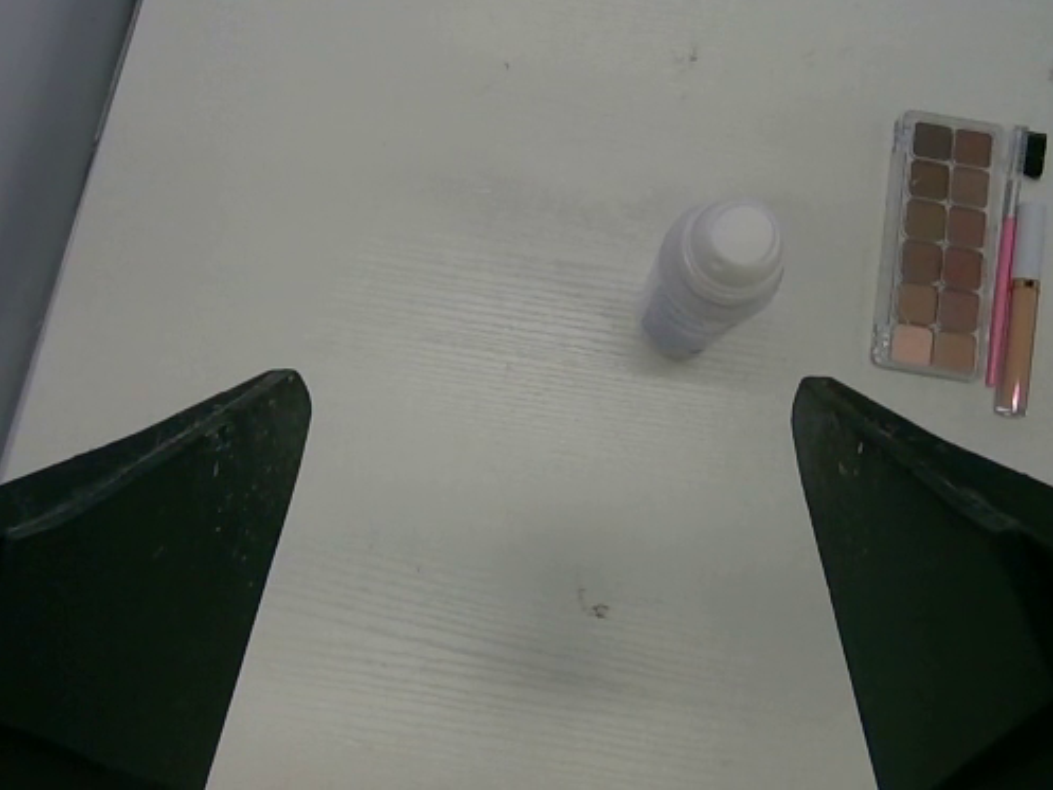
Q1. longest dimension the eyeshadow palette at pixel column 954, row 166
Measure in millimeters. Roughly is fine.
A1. My estimate is 132 mm.

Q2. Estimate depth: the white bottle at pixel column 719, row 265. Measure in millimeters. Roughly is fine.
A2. About 251 mm.

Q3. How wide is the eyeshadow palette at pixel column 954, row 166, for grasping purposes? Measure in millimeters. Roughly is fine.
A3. The eyeshadow palette at pixel column 954, row 166: about 54 mm.

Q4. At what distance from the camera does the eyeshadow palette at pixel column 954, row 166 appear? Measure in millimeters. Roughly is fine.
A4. Depth: 413 mm.

